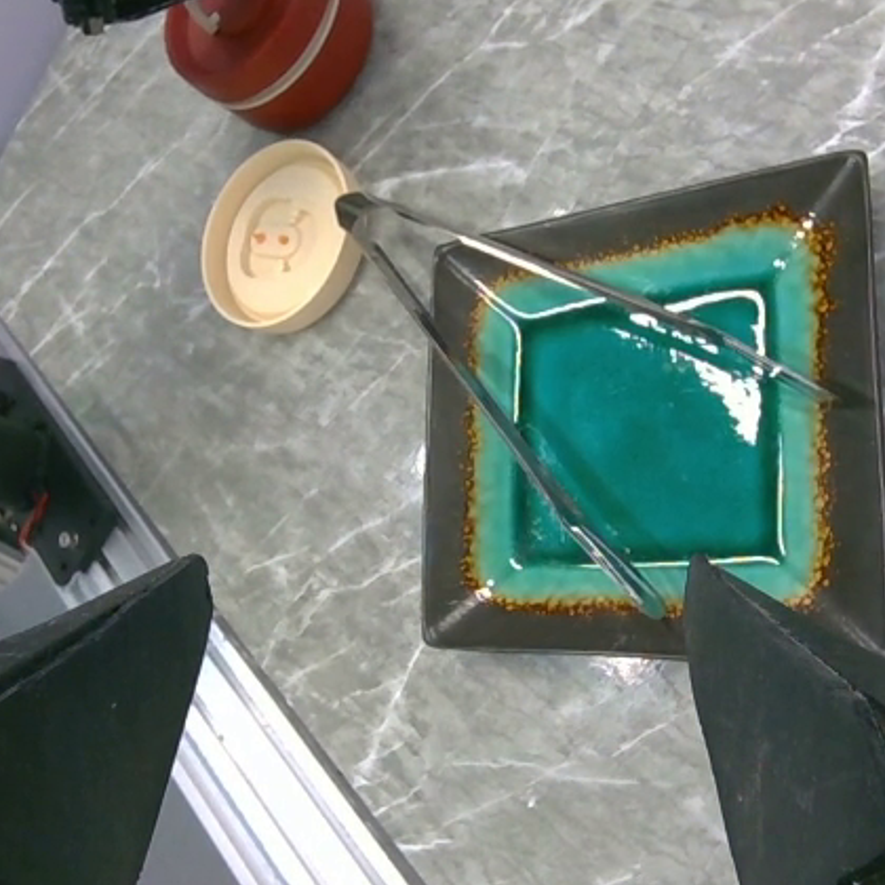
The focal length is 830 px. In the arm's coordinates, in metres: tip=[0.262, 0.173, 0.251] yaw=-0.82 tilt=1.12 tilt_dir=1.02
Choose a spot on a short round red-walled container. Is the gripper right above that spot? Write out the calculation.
Short round red-walled container: at (274, 47)
Where the gripper would land: (742, 604)
Error right in the image ~ -0.222 m
Error up in the image ~ 0.309 m
Image right, in the arm's axes = (cos(yaw), sin(yaw)) = (cos(-0.82), sin(-0.82)) = (0.682, -0.731)
Image up, in the arm's axes = (-sin(yaw), cos(yaw)) = (0.731, 0.682)
Move = error right * image right + error up * image up = -0.222 * (0.682, -0.731) + 0.309 * (0.731, 0.682) = (0.074, 0.373) m
Target = tip + move = (0.262, 0.173) + (0.074, 0.373) = (0.336, 0.546) m
Distance to move = sqrt(0.074**2 + 0.373**2) = 0.380 m
Lined up (within 0.02 m)? 0.380 >= 0.02, so no
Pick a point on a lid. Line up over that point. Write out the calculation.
Lid: at (279, 260)
Where the gripper would land: (742, 604)
Error right in the image ~ -0.264 m
Error up in the image ~ 0.214 m
Image right, in the arm's axes = (cos(yaw), sin(yaw)) = (cos(-0.82), sin(-0.82)) = (0.682, -0.731)
Image up, in the arm's axes = (-sin(yaw), cos(yaw)) = (0.731, 0.682)
Move = error right * image right + error up * image up = -0.264 * (0.682, -0.731) + 0.214 * (0.731, 0.682) = (-0.024, 0.339) m
Target = tip + move = (0.262, 0.173) + (-0.024, 0.339) = (0.238, 0.512) m
Distance to move = sqrt((-0.024)**2 + 0.339**2) = 0.340 m
Already lined up (within 0.02 m)? 0.340 >= 0.02, so no
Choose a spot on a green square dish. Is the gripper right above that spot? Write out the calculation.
Green square dish: at (687, 458)
Where the gripper would land: (742, 604)
Error right in the image ~ -0.018 m
Error up in the image ~ 0.063 m
Image right, in the arm's axes = (cos(yaw), sin(yaw)) = (cos(-0.82), sin(-0.82)) = (0.682, -0.731)
Image up, in the arm's axes = (-sin(yaw), cos(yaw)) = (0.731, 0.682)
Move = error right * image right + error up * image up = -0.018 * (0.682, -0.731) + 0.063 * (0.731, 0.682) = (0.034, 0.056) m
Target = tip + move = (0.262, 0.173) + (0.034, 0.056) = (0.296, 0.229) m
Distance to move = sqrt(0.034**2 + 0.056**2) = 0.066 m
Lined up (within 0.02 m)? 0.066 >= 0.02, so no
